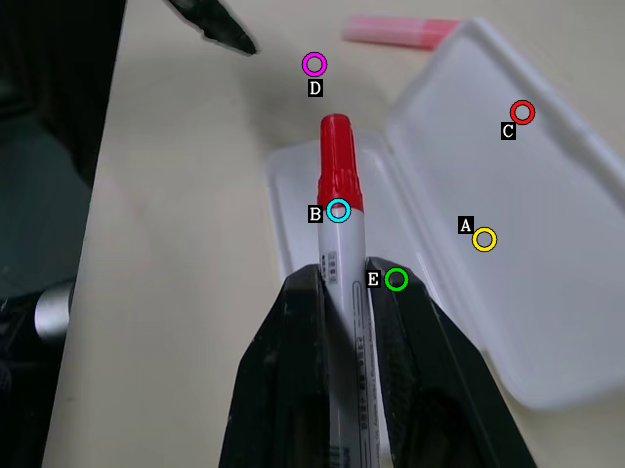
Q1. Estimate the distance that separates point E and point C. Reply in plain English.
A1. Close to 14.7 cm.

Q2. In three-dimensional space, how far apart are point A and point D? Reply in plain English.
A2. ~22.9 cm

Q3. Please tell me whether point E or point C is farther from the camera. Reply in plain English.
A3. Point C sits farther back.

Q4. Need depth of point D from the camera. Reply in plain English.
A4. Around 34.2 cm.

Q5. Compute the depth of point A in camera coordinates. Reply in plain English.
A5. The depth is 19.5 cm.

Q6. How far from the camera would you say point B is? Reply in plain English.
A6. It's roughly 10.2 cm from the lens.

